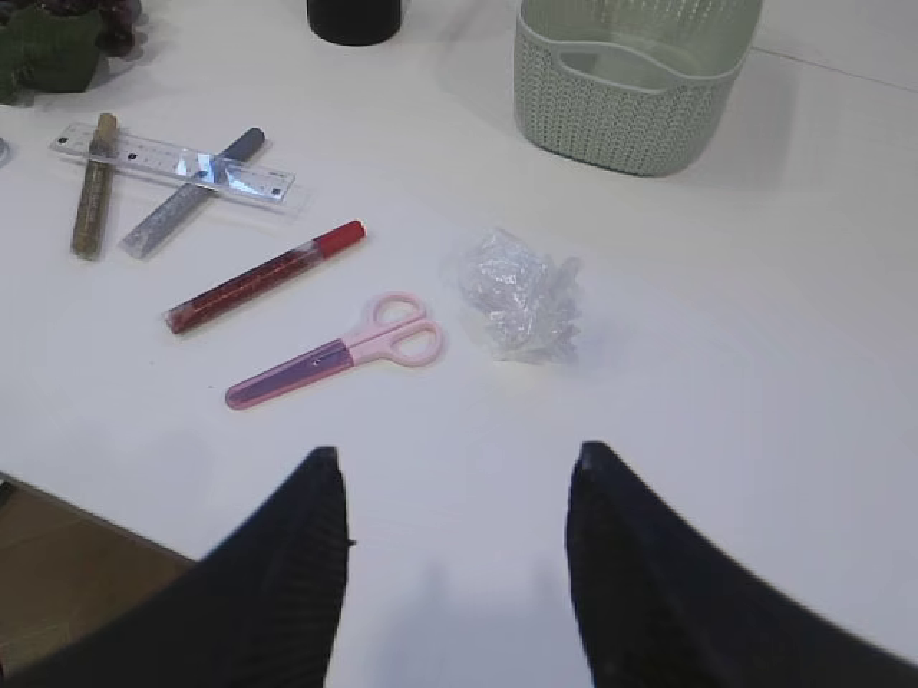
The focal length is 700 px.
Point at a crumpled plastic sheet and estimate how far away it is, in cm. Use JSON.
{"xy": [519, 294], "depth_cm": 39.9}
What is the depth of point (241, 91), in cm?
54.3
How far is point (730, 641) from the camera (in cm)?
6.6
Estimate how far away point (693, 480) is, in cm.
36.8
